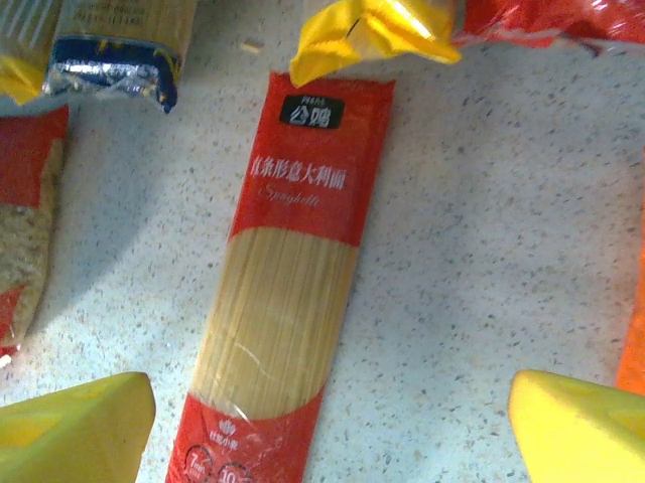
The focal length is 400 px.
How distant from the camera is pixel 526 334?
0.21 m

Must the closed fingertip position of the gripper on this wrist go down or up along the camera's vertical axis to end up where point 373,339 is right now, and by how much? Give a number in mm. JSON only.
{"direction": "down", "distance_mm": 21}

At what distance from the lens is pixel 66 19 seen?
22.0cm

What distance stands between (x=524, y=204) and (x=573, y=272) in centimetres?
4.5

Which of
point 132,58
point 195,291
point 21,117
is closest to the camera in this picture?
point 132,58

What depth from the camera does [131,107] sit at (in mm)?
320

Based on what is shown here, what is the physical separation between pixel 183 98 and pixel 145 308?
0.535 feet

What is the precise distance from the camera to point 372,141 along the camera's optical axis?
0.765 feet

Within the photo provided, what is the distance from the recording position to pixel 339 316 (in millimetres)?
228

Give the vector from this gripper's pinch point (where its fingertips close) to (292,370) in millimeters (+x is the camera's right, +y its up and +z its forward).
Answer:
(-19, -36, 129)

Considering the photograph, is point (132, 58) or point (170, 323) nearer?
point (132, 58)

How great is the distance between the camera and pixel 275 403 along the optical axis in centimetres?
21.8

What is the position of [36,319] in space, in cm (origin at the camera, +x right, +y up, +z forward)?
(-22.9, -5.9, 31.1)

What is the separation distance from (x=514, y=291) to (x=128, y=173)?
287 millimetres

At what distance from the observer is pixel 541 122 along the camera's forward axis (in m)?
0.23

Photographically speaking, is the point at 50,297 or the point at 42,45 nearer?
the point at 42,45

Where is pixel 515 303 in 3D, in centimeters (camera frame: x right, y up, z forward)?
(10.5, -3.2, 21.5)

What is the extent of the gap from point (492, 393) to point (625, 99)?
7.04 inches

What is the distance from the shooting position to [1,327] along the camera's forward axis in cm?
28.4

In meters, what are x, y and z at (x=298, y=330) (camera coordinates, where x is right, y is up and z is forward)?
(-0.014, -0.048, 0.224)

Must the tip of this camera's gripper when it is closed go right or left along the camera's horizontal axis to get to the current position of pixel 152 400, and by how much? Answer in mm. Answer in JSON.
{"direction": "left", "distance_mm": 43}

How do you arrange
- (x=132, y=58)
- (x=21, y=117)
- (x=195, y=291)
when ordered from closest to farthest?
(x=132, y=58)
(x=195, y=291)
(x=21, y=117)

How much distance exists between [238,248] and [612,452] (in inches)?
8.10

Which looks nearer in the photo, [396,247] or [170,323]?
[396,247]

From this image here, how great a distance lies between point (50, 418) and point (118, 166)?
286mm

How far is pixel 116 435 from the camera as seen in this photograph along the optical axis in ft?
0.26

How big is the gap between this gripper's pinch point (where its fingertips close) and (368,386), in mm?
148
